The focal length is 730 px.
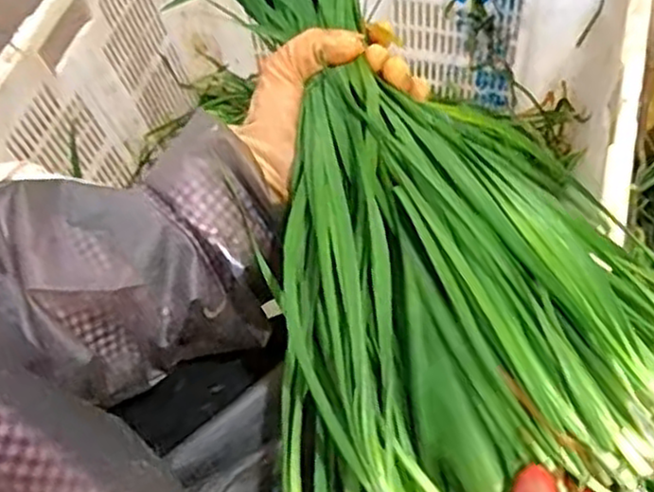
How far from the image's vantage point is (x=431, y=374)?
38.2 centimetres

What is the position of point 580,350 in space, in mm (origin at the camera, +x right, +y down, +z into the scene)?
(129, 53, 366)

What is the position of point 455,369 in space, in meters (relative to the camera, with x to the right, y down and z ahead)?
(0.067, 0.064, 0.379)

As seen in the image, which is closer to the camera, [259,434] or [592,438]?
[592,438]

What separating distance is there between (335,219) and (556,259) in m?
0.122

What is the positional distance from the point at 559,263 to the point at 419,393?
0.328 feet

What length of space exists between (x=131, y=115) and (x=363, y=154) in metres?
0.705

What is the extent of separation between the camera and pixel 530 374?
0.364 meters

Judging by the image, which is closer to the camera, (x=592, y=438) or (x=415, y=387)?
(x=592, y=438)

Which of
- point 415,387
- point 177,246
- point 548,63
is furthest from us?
point 548,63

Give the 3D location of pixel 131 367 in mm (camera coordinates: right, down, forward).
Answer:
(-114, 71, 442)

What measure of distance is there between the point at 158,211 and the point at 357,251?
11.9 centimetres

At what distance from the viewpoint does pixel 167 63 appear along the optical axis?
1.112 meters

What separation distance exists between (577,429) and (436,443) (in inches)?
2.82

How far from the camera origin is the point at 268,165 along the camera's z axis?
0.453 meters

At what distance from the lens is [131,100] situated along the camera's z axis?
1.048m

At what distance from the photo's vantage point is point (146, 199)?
1.431 feet

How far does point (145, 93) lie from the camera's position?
1076mm

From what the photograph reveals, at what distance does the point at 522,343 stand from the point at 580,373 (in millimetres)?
32

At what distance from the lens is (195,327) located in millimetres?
466

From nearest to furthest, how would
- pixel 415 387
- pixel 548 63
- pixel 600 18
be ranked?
pixel 415 387, pixel 600 18, pixel 548 63

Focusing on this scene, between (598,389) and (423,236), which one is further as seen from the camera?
(423,236)

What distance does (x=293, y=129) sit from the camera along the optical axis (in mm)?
460
